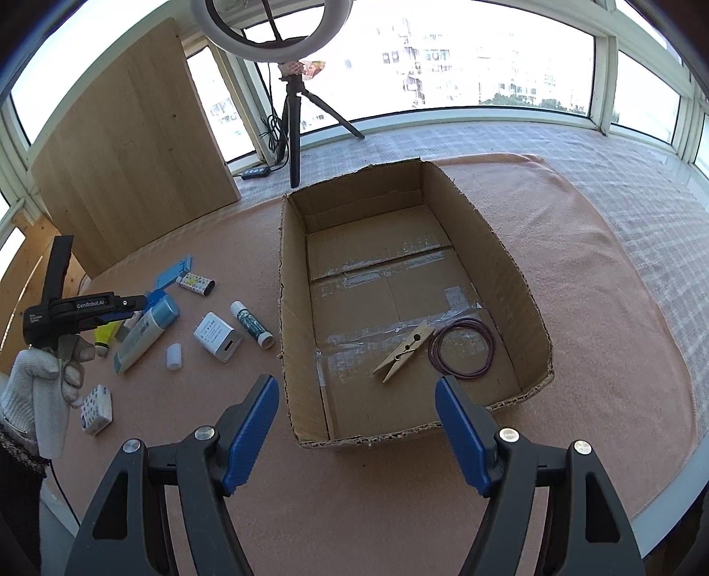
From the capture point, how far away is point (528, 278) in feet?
0.772

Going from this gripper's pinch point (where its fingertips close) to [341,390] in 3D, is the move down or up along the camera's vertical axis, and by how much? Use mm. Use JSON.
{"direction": "down", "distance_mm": 31}

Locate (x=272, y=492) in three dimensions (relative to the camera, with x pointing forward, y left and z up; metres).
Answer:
(0.181, 0.069, -0.153)

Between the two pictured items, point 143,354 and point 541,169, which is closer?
point 143,354

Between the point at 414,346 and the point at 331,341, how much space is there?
74 mm

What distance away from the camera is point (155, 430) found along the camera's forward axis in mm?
228

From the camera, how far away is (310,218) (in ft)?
1.024

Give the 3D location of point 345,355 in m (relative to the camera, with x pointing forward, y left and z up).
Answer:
(0.232, 0.008, -0.041)

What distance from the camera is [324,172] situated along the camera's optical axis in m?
0.427

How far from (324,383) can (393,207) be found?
217 millimetres

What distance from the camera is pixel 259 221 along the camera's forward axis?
14.91 inches

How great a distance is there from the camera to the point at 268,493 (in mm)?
180

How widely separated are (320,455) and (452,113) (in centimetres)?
65.4

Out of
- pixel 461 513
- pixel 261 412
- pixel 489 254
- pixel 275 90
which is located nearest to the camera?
pixel 261 412

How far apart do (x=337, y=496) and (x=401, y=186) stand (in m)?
0.316

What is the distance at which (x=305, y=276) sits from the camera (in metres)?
0.282

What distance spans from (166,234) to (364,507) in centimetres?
58.4

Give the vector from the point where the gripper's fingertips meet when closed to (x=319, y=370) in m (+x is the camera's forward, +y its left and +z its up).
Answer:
(0.098, 0.032, -0.017)

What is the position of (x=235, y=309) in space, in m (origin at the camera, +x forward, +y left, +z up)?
(0.276, 0.131, -0.001)

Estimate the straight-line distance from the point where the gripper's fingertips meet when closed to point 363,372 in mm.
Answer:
92

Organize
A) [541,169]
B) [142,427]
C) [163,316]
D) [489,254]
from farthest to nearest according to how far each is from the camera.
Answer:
[541,169]
[163,316]
[142,427]
[489,254]

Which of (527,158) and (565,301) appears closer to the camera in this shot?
(565,301)

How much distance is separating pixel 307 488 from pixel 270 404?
0.135 meters

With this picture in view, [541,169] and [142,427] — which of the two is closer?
[142,427]

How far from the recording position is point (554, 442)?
0.154 meters

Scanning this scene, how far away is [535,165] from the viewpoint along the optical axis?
33.0 cm

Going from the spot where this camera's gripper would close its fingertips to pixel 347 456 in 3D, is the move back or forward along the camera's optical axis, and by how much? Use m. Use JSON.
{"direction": "forward", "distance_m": 0.060}
